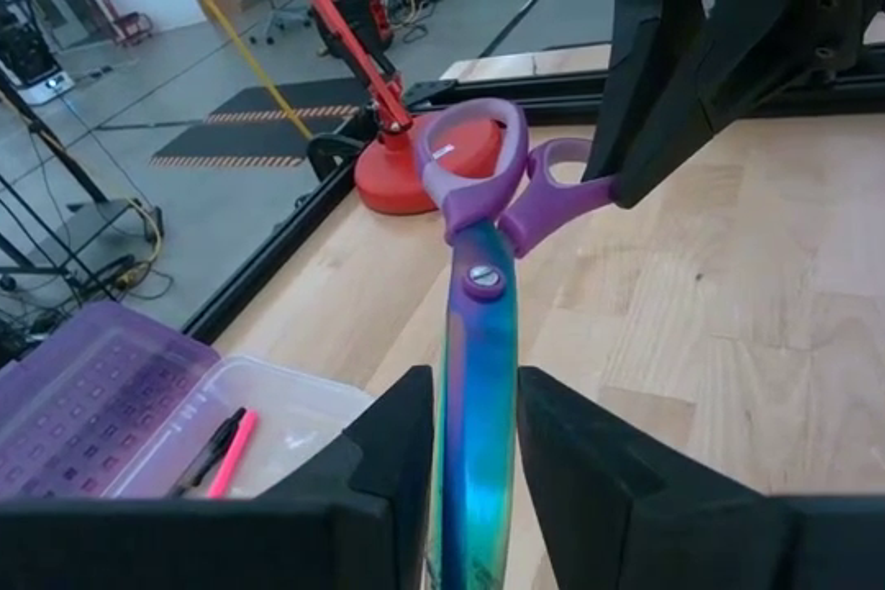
finger-to-shut blades at (476,441) gap ... 2 cm
